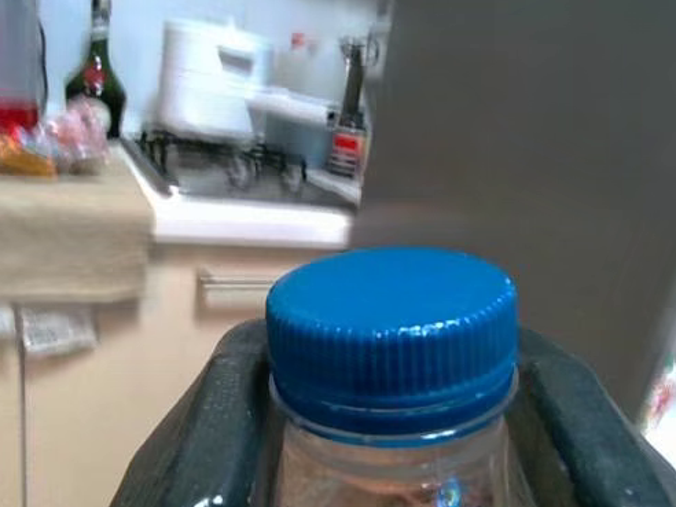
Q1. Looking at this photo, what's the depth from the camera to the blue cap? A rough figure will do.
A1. 2 inches

